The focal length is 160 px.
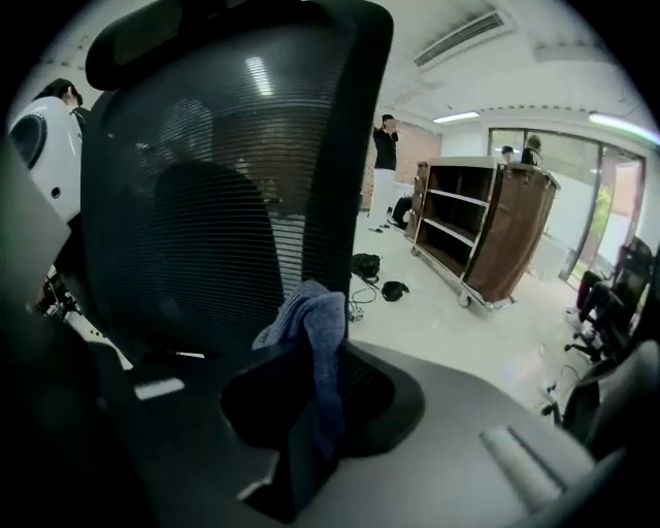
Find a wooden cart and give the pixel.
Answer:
(485, 232)

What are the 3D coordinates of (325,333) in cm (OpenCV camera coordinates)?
(-0.3, 4.5, 8.9)

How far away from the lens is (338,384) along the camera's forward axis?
84 mm

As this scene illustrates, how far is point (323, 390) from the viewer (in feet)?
0.277

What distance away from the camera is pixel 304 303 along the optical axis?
90 mm

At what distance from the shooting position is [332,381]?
3.34 inches

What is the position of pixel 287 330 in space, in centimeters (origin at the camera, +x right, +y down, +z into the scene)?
(-2.7, 4.5, 9.1)

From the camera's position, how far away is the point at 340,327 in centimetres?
9.1

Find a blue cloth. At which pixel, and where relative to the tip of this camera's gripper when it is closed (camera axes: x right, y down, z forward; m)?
(309, 330), offset (-0.005, -0.009, -0.017)

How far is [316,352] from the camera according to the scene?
0.288 feet

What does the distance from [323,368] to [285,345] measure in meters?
0.030

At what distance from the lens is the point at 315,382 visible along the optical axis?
8.6 cm

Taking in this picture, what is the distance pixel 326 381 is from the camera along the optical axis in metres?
0.085
